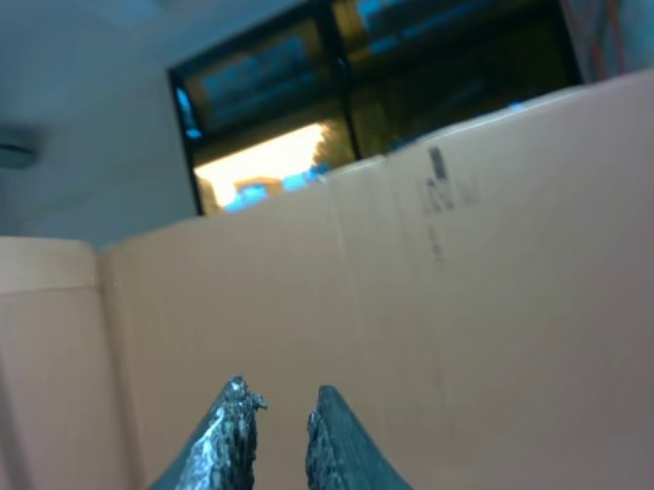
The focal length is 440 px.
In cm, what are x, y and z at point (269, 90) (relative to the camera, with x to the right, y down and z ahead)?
(-42.4, -112.1, 316.9)

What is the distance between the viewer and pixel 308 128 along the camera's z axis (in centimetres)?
308.0

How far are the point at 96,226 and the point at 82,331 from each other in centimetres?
268.8

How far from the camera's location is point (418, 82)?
2.808 meters

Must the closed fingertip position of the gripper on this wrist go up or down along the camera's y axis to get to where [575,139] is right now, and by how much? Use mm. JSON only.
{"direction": "up", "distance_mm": 222}

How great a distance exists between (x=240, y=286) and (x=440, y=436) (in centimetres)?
54.6

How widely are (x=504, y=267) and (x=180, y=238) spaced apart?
78.0cm

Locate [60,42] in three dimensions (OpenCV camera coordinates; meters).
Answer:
(-2.251, -1.712, 3.524)

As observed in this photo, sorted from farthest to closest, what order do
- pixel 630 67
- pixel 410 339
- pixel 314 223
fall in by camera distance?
1. pixel 630 67
2. pixel 314 223
3. pixel 410 339

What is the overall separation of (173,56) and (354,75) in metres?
1.473

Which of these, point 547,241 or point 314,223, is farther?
point 314,223

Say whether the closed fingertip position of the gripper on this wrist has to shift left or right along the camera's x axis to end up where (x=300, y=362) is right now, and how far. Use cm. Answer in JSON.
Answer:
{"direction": "left", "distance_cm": 5.4}

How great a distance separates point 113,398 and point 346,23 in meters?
2.687

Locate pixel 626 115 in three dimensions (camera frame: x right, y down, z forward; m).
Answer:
(0.505, -0.221, 0.786)

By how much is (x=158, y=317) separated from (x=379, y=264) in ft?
2.074

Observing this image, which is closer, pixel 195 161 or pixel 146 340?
pixel 146 340

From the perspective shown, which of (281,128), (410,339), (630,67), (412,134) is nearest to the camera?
(410,339)

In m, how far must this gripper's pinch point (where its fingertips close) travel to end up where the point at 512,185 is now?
0.850

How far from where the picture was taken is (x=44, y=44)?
11.680ft

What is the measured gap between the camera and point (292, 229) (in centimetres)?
102.4

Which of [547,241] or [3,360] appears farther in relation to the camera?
[3,360]

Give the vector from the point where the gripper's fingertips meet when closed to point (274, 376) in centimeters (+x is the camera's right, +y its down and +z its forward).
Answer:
(-11.6, 27.2, 93.1)

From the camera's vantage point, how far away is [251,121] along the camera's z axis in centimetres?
322.6

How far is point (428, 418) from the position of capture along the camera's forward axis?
0.899 metres

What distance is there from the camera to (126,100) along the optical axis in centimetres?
340.8

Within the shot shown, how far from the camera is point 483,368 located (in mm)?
866

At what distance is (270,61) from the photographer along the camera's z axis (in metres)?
3.151
